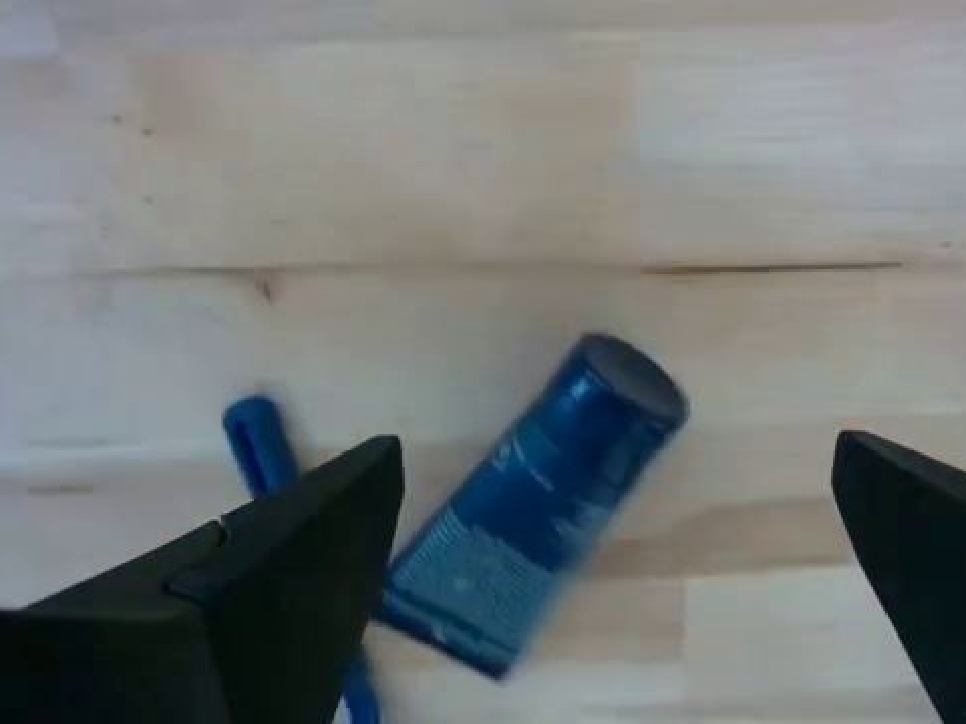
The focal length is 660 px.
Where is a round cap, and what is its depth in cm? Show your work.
Location: (618, 391)
Opposite edges: (560, 366), (652, 454)
Size in pixels = sqrt((652 - 560)**2 + (454 - 366)**2) = 127 px
Real size ~ 2.6 cm
Distance from the camera = focal length * real size / size in pixels = 660 * 2.6 / 127 = 13.5 cm
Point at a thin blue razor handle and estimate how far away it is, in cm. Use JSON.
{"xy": [262, 453], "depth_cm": 15.4}
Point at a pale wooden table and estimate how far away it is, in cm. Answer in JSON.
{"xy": [840, 202], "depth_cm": 14.5}
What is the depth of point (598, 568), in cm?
17.4
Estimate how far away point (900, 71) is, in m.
0.14
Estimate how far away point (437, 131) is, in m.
0.14
